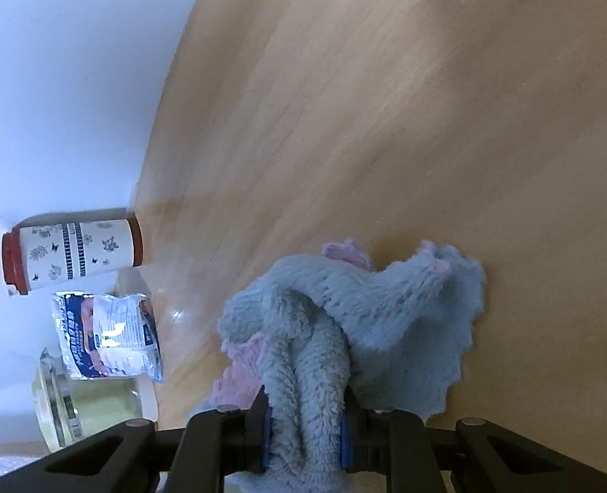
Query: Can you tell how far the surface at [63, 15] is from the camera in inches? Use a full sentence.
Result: The z-distance from the camera to the surface at [63, 15] is 9.9 in.
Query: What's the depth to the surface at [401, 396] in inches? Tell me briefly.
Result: The surface at [401, 396] is at a depth of 5.3 in.
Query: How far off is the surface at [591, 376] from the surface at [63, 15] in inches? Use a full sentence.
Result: distance from the surface at [63, 15] to the surface at [591, 376] is roughly 15.2 in
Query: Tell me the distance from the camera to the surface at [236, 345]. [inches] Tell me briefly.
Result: The surface at [236, 345] is at a depth of 5.5 in.
